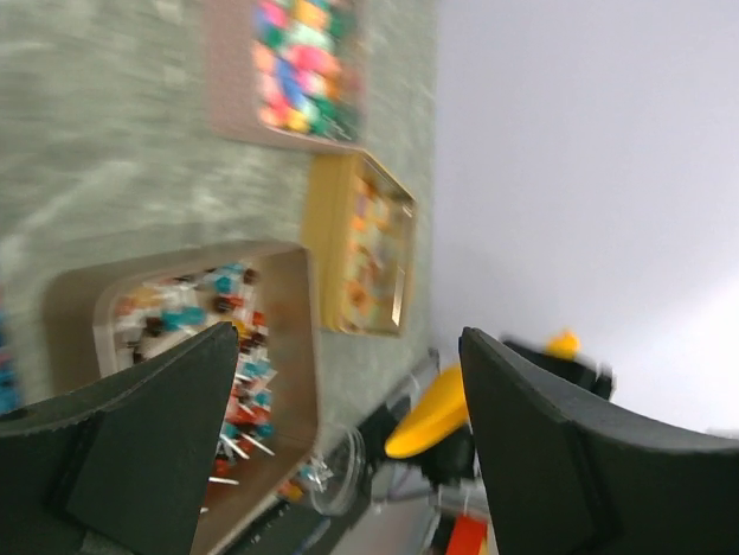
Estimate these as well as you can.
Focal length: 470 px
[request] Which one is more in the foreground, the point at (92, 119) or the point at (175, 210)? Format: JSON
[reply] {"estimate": "point at (92, 119)"}
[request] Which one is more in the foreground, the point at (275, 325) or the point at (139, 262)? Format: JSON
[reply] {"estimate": "point at (139, 262)"}
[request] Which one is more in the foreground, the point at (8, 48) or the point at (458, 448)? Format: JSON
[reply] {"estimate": "point at (8, 48)"}
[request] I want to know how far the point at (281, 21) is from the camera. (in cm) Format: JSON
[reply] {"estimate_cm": 38.6}
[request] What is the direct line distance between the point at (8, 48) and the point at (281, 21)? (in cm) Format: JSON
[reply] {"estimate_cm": 21.7}
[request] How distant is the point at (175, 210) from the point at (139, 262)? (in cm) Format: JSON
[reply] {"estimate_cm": 5.7}
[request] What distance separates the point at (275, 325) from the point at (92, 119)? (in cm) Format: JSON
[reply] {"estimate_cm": 21.1}
